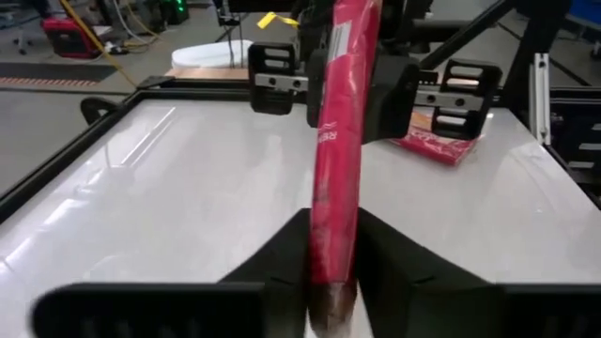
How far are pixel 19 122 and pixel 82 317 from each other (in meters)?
3.178

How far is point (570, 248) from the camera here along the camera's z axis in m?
0.319

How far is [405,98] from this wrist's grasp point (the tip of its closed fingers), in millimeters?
137

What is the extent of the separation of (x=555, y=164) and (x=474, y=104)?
0.319 meters

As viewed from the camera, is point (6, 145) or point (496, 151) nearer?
point (496, 151)

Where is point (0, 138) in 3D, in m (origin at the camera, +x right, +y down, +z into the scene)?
(-2.160, -0.241, 2.153)

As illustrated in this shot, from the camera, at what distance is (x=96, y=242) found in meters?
0.347

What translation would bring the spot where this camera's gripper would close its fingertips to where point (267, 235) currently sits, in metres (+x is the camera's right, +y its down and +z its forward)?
(-0.051, 0.053, 0.240)

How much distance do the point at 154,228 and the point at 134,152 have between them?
7.26 inches

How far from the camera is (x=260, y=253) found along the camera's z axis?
7.2 centimetres

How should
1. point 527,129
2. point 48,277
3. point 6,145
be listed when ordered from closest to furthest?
point 48,277 → point 527,129 → point 6,145

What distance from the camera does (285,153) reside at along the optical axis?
0.472m

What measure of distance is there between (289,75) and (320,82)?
0.036 metres

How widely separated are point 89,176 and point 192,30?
4.419 m

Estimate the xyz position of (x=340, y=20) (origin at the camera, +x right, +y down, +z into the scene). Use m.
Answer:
(0.012, -0.050, 0.101)

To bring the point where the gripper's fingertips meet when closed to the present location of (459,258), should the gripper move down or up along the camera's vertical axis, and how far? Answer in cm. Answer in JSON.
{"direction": "down", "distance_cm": 7.1}

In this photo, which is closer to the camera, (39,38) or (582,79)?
(582,79)

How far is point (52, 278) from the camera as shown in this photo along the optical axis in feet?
1.025

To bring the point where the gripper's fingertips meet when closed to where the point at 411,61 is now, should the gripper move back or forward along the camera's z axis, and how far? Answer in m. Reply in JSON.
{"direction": "forward", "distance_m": 0.092}

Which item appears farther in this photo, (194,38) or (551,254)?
(194,38)

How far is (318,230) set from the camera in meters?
0.082

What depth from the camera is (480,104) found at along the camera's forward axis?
0.209 m

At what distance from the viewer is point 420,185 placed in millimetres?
404

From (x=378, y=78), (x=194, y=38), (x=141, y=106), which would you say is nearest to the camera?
(x=378, y=78)

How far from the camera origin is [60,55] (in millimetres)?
3543

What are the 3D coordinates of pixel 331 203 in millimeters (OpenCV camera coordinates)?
(8, 8, 83)

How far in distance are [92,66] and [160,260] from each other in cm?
382.4
